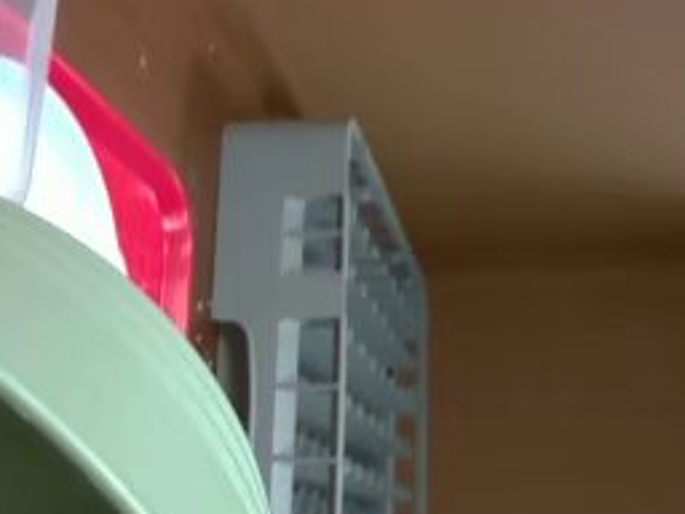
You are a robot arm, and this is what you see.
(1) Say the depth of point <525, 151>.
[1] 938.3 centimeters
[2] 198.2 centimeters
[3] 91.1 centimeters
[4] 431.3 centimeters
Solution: [3]
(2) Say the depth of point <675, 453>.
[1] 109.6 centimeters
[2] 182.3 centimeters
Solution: [1]
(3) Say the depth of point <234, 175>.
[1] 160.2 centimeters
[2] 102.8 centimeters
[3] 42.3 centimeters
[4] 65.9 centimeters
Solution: [4]
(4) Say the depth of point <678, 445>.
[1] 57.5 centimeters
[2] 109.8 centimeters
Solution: [2]
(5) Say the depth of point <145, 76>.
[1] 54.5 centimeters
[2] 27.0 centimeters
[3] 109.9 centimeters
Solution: [1]
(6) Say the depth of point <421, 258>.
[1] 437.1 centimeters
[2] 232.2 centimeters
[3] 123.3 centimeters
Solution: [3]
